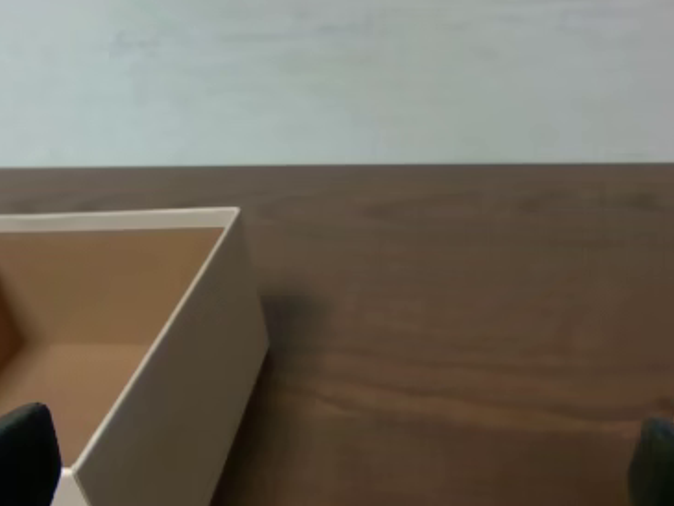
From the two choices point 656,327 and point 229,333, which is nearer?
point 229,333

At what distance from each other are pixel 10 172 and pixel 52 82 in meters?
0.151

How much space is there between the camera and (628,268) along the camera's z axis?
0.419 metres

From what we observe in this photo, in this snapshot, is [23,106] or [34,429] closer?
[34,429]

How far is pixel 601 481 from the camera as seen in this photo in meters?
0.279

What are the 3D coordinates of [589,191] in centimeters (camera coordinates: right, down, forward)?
(22.3, -5.5, 52.4)

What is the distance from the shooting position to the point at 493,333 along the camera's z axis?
0.378 m

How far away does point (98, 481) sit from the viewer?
0.197 meters

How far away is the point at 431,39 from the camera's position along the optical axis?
539 mm

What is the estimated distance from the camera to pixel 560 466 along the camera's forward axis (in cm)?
28.8

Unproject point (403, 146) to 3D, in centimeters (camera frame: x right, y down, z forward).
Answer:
(6.7, -10.7, 60.2)

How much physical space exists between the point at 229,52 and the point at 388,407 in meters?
0.405

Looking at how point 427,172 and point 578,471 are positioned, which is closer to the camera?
point 578,471

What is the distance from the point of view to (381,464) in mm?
302

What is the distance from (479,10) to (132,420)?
17.78 inches

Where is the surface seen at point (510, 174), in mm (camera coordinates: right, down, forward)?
(166, -75, 572)

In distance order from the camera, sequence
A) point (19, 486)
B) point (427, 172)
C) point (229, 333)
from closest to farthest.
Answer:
1. point (19, 486)
2. point (229, 333)
3. point (427, 172)

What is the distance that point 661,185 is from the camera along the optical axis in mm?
518

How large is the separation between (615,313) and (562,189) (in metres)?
0.183

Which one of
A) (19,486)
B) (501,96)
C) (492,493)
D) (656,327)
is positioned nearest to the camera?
(19,486)

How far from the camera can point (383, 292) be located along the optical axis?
0.430 metres

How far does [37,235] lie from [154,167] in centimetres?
34.4

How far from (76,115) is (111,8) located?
0.142m
